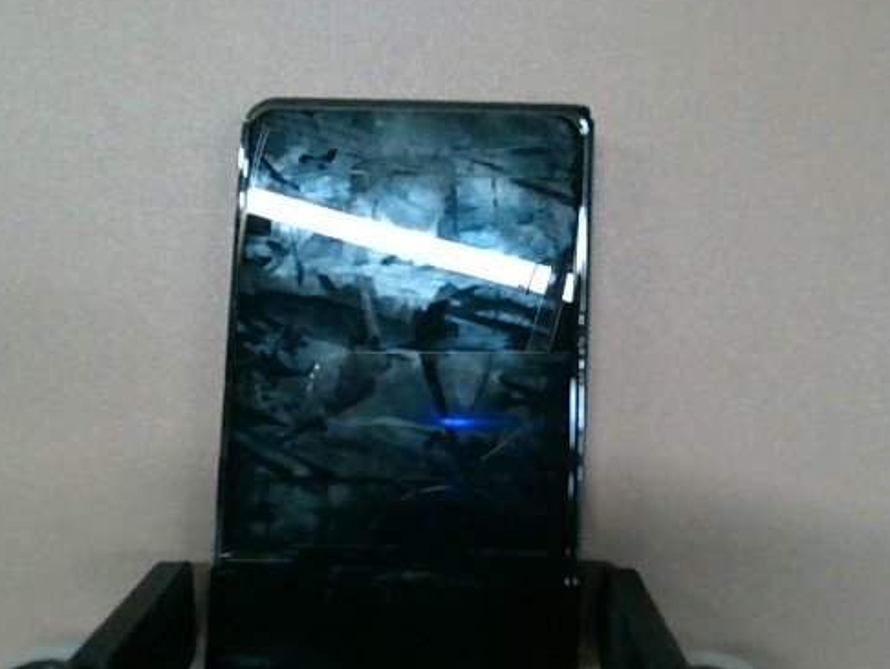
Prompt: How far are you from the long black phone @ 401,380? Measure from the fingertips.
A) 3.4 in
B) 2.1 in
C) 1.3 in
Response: B

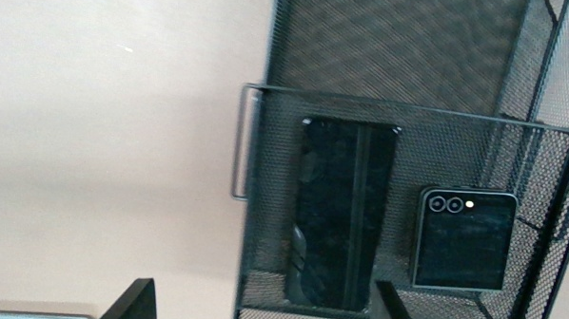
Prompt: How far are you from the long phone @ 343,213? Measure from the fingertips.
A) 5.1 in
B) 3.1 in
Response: A

